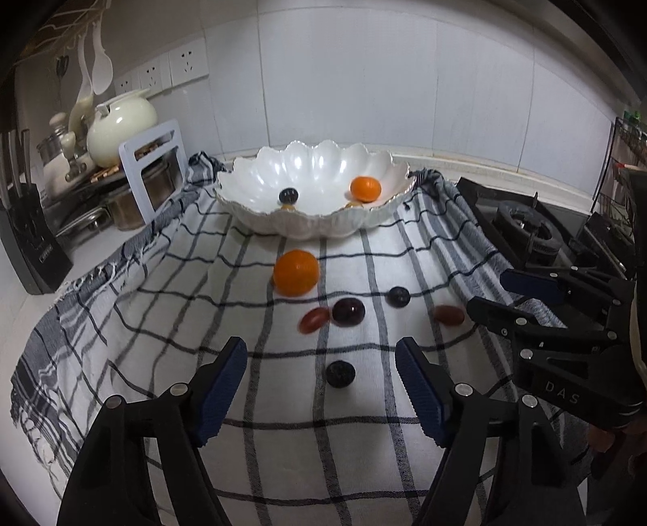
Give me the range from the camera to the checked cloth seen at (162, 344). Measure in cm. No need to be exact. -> approximately 20 cm
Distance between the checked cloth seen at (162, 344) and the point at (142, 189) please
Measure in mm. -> approximately 264 mm
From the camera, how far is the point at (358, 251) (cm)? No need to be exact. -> approximately 29 cm
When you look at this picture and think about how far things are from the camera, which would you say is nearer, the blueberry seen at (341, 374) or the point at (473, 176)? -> the blueberry seen at (341, 374)
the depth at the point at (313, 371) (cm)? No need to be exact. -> approximately 19 cm
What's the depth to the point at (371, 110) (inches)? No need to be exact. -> approximately 15 in
